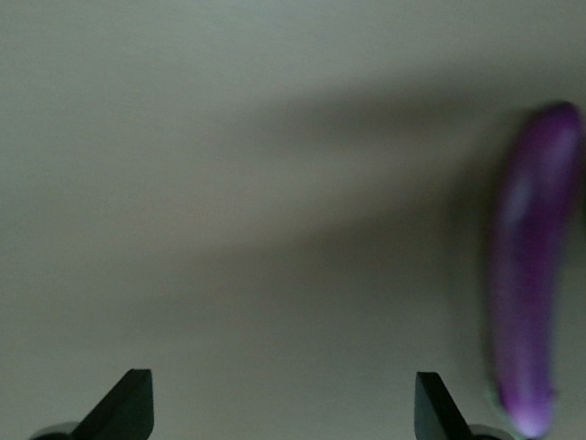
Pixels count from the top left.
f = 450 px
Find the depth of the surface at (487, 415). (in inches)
13
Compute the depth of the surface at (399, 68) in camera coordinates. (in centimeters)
24
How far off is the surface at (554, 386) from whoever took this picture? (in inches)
12
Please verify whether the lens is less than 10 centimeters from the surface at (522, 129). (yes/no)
No.
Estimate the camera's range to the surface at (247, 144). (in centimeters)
26
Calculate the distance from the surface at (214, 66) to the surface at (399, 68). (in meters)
0.10
